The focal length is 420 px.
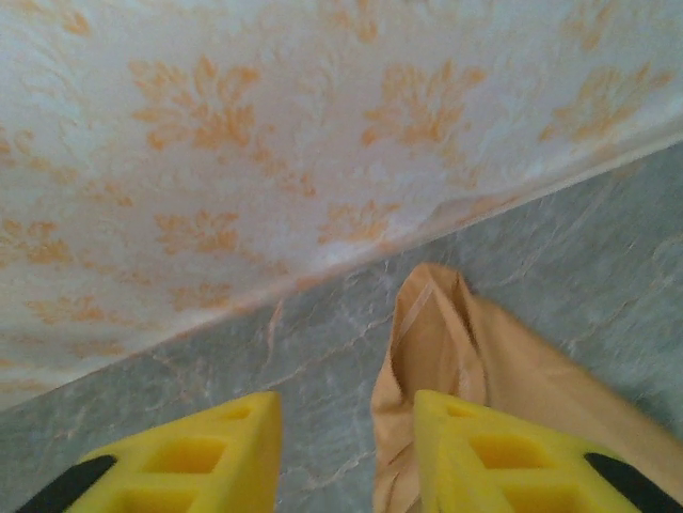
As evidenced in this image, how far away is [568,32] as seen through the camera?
0.525ft

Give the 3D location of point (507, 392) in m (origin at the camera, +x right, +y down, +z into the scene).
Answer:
(0.085, 0.074, 0.219)

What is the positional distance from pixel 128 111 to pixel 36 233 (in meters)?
0.107

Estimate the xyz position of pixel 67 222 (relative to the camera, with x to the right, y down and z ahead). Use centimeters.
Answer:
(-14.3, -1.5, 21.2)

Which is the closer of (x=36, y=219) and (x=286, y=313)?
(x=36, y=219)

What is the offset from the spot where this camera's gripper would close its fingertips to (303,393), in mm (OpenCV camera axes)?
(-30, 62, 195)

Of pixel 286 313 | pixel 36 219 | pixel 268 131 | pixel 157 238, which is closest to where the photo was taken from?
pixel 268 131

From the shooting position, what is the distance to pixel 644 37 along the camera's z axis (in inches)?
6.64

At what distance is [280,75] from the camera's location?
6.15 inches

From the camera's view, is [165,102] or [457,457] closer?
[457,457]

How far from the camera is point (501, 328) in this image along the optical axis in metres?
0.227

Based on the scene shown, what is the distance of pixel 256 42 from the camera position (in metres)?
0.143

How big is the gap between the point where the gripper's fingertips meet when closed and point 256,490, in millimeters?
28

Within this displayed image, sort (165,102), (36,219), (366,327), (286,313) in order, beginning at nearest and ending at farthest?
(165,102), (36,219), (366,327), (286,313)

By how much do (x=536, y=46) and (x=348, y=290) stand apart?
0.604 feet

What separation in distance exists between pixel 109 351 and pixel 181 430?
0.378 m

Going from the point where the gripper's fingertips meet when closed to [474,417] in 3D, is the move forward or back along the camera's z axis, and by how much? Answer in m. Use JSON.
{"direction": "back", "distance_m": 0.018}

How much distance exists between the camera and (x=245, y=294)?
0.326m

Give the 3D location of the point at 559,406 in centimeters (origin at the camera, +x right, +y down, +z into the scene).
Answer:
(10.6, 7.6, 20.5)

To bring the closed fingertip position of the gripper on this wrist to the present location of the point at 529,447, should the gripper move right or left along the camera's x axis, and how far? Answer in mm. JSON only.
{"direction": "right", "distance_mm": 30}

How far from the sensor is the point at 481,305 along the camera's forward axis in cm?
23.5

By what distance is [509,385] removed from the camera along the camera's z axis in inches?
8.65

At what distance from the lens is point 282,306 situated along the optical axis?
1.058 feet

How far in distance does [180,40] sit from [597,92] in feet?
0.590

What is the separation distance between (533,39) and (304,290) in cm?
21.7
